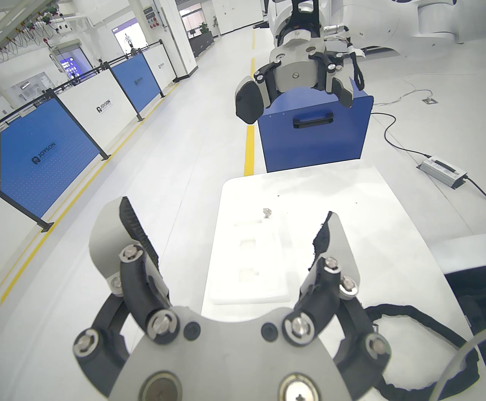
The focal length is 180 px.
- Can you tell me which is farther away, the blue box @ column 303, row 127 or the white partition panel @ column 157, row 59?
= white partition panel
